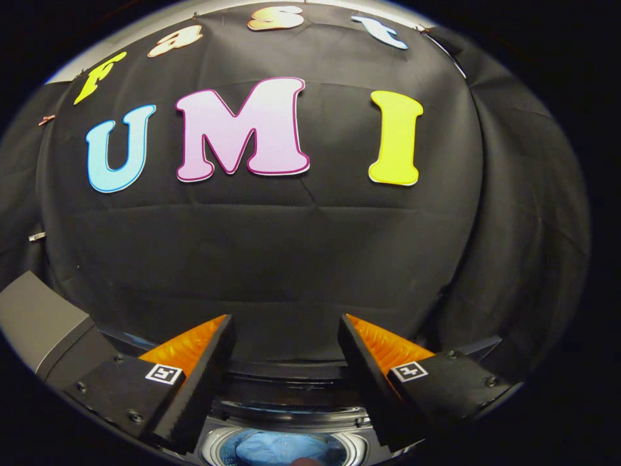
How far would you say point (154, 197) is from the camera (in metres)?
0.449

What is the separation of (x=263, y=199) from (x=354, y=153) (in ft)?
0.837

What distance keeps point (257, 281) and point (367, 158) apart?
1.531 ft

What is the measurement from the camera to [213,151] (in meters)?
0.435

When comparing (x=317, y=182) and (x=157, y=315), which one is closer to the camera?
(x=317, y=182)

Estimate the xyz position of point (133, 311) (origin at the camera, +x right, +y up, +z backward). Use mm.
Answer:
(-708, -369, -550)

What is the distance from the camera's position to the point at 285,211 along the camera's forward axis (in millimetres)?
497

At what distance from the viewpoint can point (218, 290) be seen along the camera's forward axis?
0.545 m

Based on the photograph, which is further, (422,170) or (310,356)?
(310,356)

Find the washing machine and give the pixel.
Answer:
(283, 414)

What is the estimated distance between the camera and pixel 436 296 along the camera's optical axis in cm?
62.0

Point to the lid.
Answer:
[38,318]

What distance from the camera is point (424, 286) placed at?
59.8 centimetres

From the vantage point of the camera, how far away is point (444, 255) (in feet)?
1.874

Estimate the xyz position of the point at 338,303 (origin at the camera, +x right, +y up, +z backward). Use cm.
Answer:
(8.8, -23.8, -58.5)

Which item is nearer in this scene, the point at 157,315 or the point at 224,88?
the point at 224,88

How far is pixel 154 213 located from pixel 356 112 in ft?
2.048

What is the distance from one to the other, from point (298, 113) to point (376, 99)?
218mm

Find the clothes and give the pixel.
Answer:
(283, 448)

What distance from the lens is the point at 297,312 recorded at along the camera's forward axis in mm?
586
